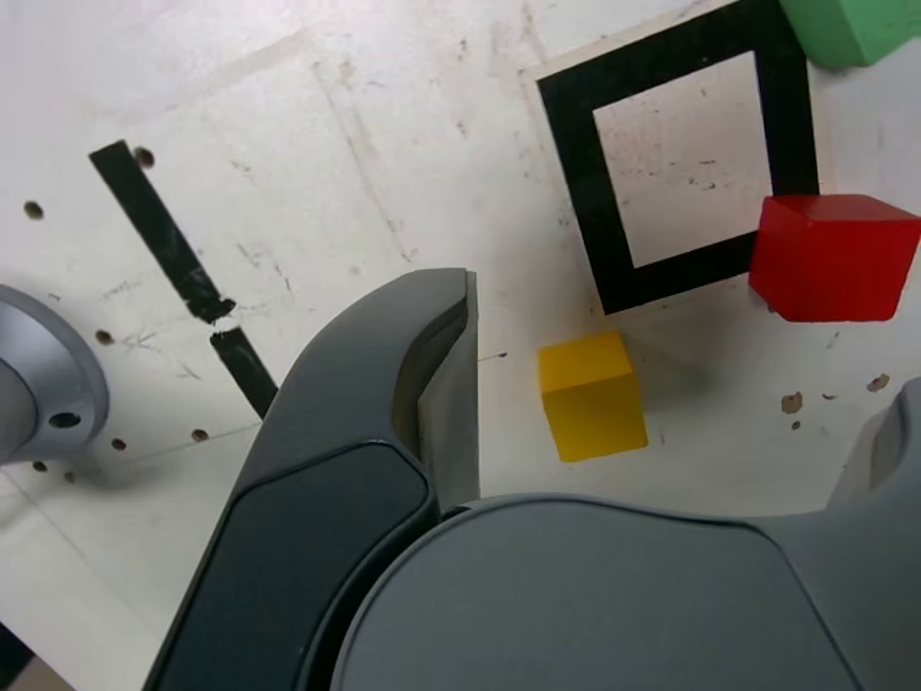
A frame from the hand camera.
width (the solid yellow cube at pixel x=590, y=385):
0.040 meters.
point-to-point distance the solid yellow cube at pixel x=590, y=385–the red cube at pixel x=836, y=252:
0.101 meters.
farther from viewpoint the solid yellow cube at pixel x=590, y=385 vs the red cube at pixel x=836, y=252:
The solid yellow cube.
